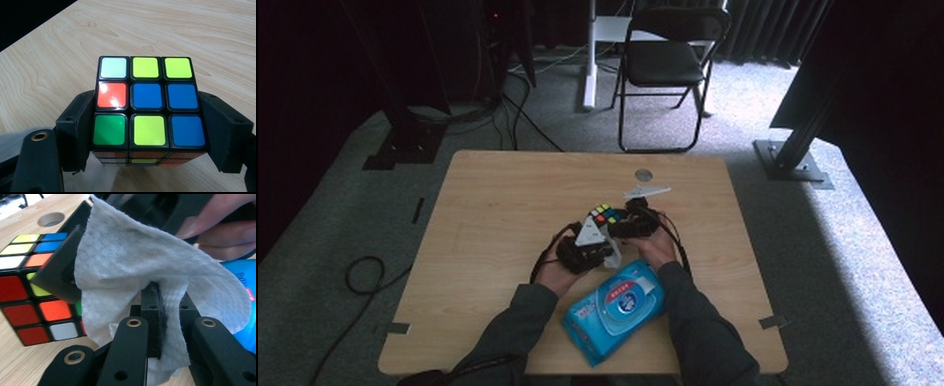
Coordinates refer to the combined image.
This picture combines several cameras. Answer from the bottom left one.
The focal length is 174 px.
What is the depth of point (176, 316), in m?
0.07
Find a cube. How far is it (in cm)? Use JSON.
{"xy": [23, 293], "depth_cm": 9.1}
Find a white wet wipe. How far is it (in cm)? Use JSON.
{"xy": [135, 266], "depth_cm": 7.4}
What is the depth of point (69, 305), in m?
0.10
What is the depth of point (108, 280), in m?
0.07
